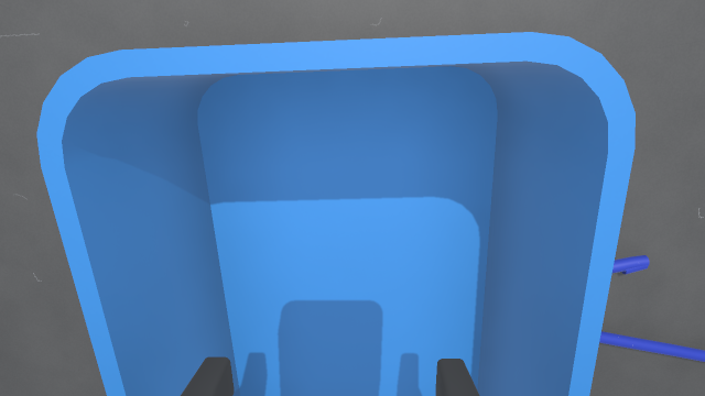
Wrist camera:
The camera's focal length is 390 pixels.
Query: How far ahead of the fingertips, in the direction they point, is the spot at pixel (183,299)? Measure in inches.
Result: 1 in
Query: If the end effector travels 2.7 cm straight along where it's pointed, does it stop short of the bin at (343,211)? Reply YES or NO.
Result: YES
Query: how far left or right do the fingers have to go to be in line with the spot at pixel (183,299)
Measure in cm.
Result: left 6 cm
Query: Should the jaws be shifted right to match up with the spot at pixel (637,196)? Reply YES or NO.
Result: YES
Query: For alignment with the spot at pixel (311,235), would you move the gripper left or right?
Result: left
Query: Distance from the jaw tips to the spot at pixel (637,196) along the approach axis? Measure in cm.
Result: 7 cm
